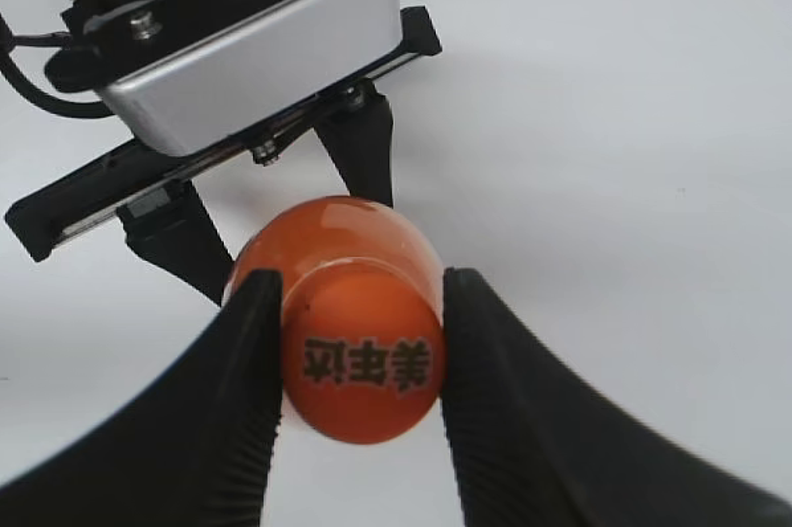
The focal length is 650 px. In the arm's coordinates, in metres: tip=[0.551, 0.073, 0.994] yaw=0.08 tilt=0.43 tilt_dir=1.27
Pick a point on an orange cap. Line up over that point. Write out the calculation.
Orange cap: at (364, 358)
Where the gripper would land: (365, 321)
Gap right in the image ≈ -0.002 m
Gap up in the image ≈ -0.003 m
Image right, in the arm's axes = (cos(yaw), sin(yaw)) = (cos(0.08), sin(0.08)) = (0.997, 0.080)
Image up, in the arm's axes = (-sin(yaw), cos(yaw)) = (-0.080, 0.997)
Move = gap right · image right + gap up · image up = -0.002 · (0.997, 0.080) + (-0.003) · (-0.080, 0.997) = (-0.002, -0.003) m
Goal = tip + move = (0.551, 0.073) + (-0.002, -0.003) = (0.549, 0.070) m
Length of the move = √((-0.002)² + (-0.003)²) = 0.004 m
Lined up before moving (within 0.02 m)? 0.004 < 0.02, so yes
